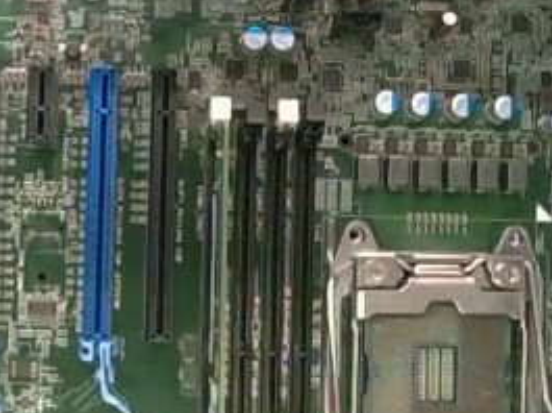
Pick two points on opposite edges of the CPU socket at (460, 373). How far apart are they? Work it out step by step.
Real size ≈ 7.9 cm
Opposite edges: (323, 373), (546, 373)
Size in the image = 546 − 323 = 223 px
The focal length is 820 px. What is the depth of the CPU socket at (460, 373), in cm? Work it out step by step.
Distance = focal length × real size / size in the image = 820 × 7.9 / 223 = 29.0 cm
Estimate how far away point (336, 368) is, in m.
0.278
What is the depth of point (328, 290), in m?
0.281
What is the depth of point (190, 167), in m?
0.283
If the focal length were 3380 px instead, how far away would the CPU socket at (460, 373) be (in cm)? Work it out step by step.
Distance = focal length × real size / size in the image = 3380 × 7.9 / 223 = 119.7 cm
